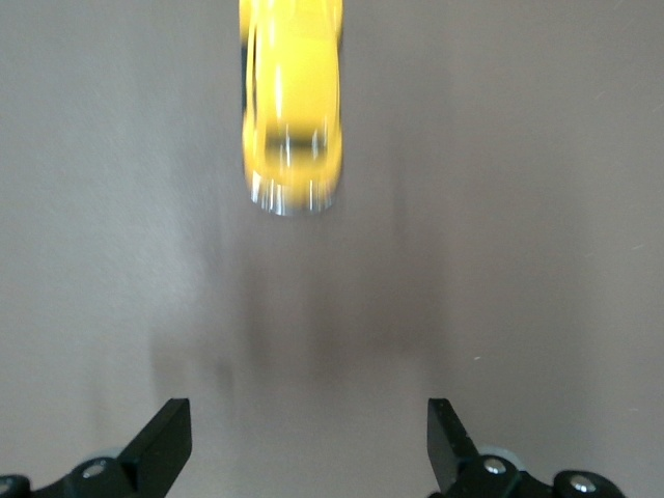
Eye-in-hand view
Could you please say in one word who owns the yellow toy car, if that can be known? Unknown
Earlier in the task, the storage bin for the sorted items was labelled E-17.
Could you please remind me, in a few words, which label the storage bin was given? It was E-17.
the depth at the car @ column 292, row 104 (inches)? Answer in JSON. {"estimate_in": 6.6}
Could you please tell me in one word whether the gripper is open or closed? Open
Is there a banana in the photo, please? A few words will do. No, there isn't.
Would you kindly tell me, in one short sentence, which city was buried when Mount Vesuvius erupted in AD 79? Pompeii was buried by the eruption.
